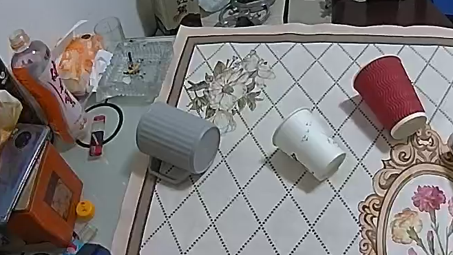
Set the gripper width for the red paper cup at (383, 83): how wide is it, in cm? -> 7.5
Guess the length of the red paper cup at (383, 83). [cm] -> 12.5
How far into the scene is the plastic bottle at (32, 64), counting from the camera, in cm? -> 54.6
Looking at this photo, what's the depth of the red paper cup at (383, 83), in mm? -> 626
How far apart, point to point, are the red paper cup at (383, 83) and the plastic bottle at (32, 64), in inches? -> 21.0
